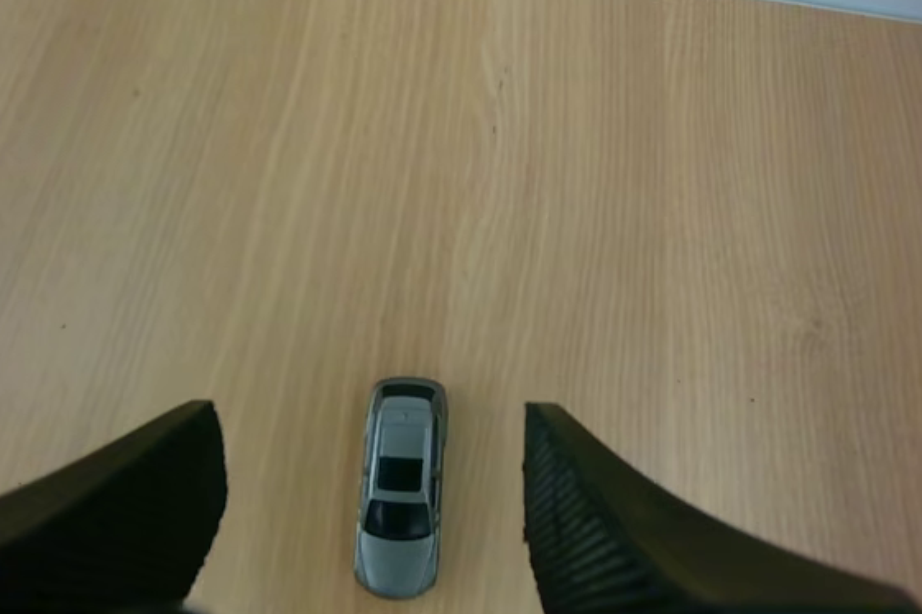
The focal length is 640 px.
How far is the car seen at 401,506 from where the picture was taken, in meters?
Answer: 0.194 m
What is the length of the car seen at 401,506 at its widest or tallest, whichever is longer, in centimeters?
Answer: 6.6 cm
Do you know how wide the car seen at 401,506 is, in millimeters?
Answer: 24 mm
